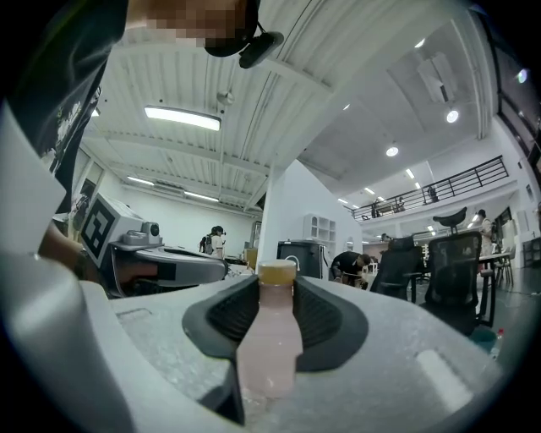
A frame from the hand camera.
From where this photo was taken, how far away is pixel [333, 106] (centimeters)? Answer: I'd say 108.4 cm.
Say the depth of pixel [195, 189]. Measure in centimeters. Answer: It's 422.6 cm away.
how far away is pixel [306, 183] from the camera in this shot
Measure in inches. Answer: Approximately 146.3 in.
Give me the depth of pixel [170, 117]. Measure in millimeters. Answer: That's 1213 mm.
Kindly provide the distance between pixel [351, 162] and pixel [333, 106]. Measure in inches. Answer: Roughly 246.5 in in a straight line.
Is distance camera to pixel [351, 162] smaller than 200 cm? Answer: No
